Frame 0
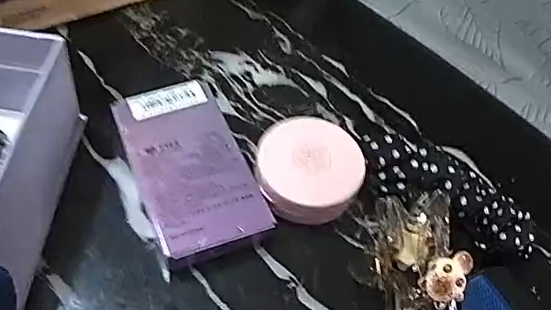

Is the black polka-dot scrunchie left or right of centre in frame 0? right
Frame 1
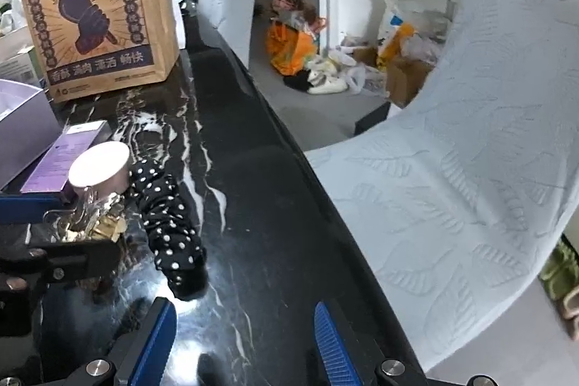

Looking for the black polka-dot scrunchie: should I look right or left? left
